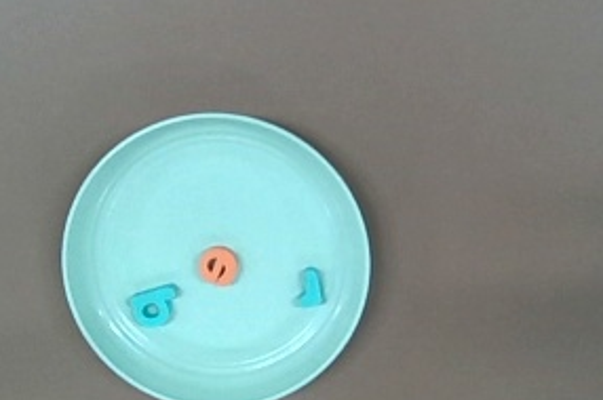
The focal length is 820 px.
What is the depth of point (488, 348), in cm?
55.4
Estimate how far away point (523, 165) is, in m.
0.535
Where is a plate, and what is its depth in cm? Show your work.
Location: (214, 238)
Edges: (62, 262), (370, 262)
Size in pixels = 370 - 62 = 308 px
True size ≈ 19.9 cm
Depth = focal length × true size / size in pixels = 820 × 19.9 / 308 = 53.0 cm
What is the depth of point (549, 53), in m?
0.524
